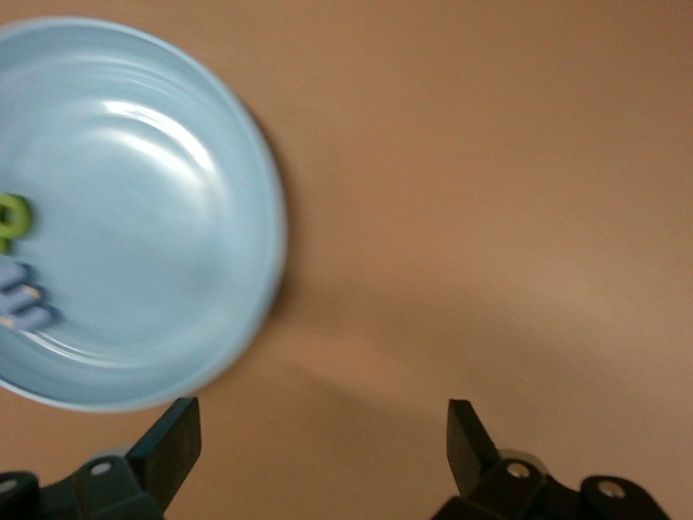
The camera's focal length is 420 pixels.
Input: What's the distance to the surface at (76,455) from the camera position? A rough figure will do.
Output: about 25 centimetres
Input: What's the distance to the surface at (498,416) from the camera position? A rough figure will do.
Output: about 25 centimetres
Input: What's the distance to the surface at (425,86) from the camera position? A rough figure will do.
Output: about 23 centimetres
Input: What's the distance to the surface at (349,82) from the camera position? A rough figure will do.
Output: about 23 centimetres
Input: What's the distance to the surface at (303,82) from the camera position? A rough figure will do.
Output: about 23 centimetres
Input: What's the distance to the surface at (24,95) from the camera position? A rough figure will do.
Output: about 22 centimetres
